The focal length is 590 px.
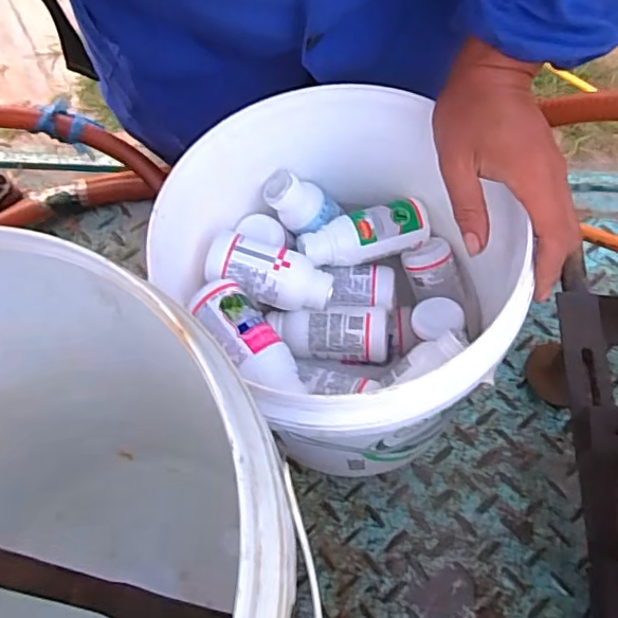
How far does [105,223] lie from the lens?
78.0cm

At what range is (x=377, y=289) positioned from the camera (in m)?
0.53

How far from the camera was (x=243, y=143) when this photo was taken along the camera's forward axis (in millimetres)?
489

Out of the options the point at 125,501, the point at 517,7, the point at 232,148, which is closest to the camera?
the point at 517,7

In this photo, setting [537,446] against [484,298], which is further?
[537,446]

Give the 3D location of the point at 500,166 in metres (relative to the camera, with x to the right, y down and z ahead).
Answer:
(0.127, -0.094, 0.391)

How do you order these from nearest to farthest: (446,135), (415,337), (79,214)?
1. (446,135)
2. (415,337)
3. (79,214)

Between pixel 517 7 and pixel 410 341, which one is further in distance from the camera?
pixel 410 341

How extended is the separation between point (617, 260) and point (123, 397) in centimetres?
57.8

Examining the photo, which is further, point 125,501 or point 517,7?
point 125,501

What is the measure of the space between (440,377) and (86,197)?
0.58m

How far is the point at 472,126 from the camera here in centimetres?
39.7

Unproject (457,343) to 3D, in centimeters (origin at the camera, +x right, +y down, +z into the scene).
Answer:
(12.0, 2.8, 47.7)

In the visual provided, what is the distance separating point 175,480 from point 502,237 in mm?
394

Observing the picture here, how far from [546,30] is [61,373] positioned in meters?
0.41

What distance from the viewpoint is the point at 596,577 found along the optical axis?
0.44m

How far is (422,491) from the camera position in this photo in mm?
588

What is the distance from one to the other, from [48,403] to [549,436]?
0.48 meters

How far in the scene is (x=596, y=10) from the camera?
39.1 centimetres

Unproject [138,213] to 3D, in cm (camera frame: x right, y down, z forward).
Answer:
(-22.5, -12.6, 77.5)

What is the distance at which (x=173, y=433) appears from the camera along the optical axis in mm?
511

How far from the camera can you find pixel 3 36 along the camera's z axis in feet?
7.10

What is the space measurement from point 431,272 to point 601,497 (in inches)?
9.09
